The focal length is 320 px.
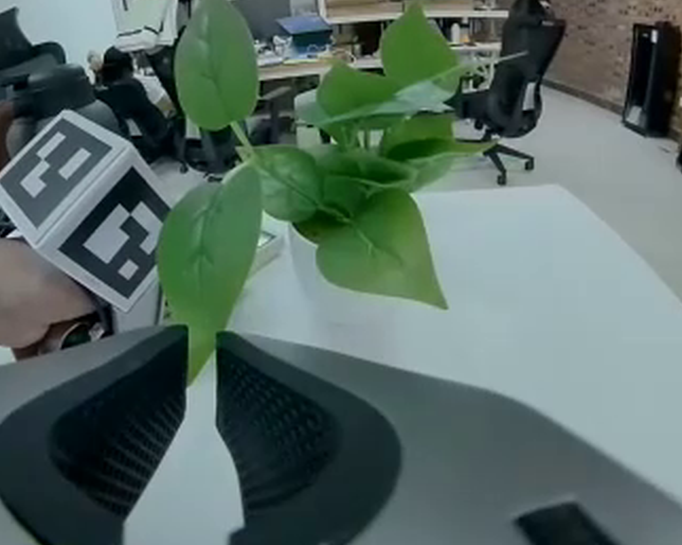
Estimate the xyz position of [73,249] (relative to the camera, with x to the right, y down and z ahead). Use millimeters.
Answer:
(-113, -3, 108)

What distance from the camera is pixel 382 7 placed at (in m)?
2.266

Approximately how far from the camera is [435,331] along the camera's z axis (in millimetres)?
271

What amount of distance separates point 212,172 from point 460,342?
4.602 feet

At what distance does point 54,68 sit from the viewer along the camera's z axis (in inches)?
6.98

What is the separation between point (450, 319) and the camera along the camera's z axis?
281 millimetres

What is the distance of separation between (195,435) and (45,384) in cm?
15.8

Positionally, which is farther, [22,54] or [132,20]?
[132,20]

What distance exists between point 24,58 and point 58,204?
101.7 cm

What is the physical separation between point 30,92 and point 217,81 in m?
0.241

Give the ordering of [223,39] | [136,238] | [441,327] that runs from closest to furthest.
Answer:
[223,39], [136,238], [441,327]

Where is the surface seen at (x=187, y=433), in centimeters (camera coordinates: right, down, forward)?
(-8.7, 10.9, 19.0)

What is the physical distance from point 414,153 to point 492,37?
3.669m

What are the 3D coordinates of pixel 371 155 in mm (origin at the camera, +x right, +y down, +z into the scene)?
(19, -62, 175)

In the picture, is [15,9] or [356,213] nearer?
[356,213]

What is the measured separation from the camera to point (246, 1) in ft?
5.878

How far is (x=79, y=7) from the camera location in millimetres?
1307

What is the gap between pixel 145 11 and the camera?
76.5cm

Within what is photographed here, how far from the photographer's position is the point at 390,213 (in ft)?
0.593

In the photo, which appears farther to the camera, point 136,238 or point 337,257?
point 337,257

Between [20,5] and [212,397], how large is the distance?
7.344 feet

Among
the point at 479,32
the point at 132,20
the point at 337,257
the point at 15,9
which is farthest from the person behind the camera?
the point at 479,32

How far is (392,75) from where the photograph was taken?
0.164 m
